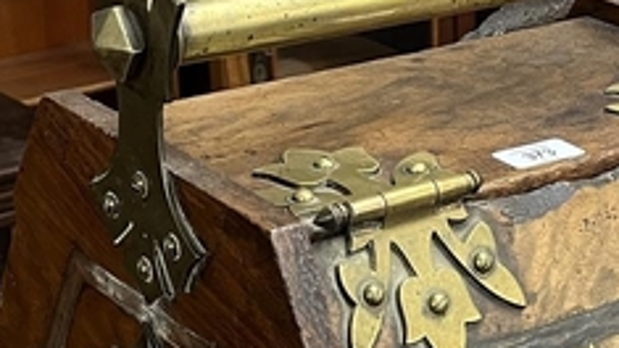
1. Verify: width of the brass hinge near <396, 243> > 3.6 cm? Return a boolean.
True
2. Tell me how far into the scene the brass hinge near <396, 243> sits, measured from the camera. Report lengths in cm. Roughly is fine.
94
